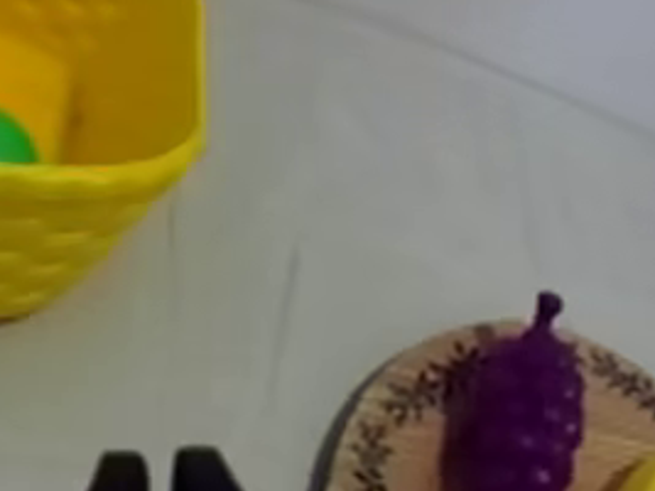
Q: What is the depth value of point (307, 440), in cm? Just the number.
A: 45.8
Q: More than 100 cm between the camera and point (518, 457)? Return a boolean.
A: False
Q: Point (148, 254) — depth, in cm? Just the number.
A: 49.0
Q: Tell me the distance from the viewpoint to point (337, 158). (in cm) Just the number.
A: 60.3
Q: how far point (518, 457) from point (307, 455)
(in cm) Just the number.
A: 10.3
